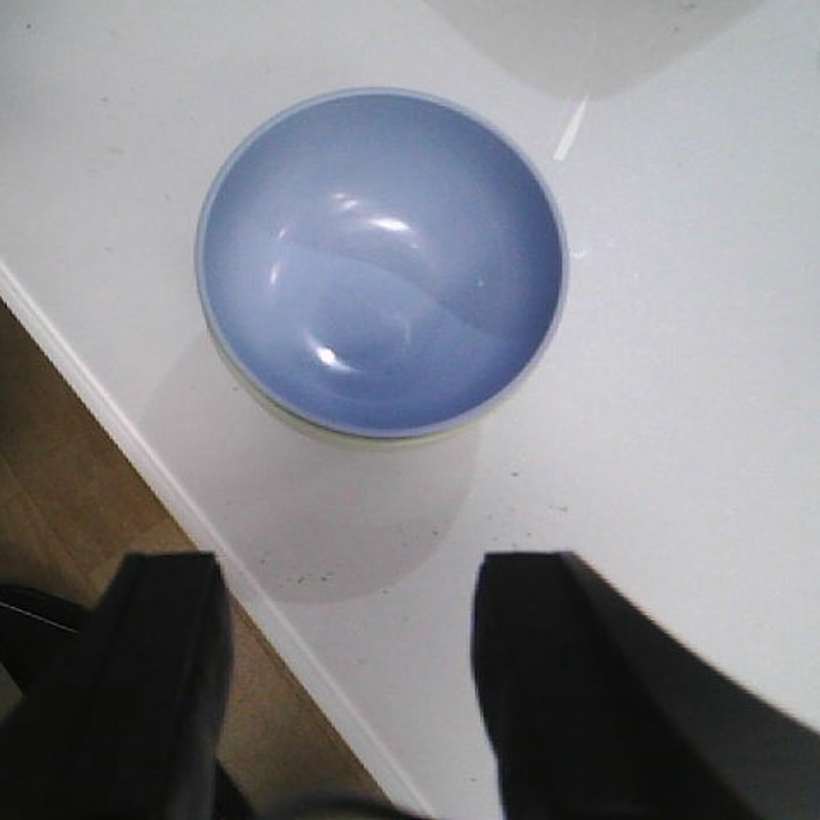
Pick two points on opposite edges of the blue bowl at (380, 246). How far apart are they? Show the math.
Real span ≈ 13.5 cm
Opposite edges: (252, 135), (507, 390)
Apparent span = √((507 − 252)² + (390 − 135)²) = 361 px
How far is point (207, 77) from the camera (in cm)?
44.3
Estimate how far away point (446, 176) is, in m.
0.336
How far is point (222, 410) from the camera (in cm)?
36.8
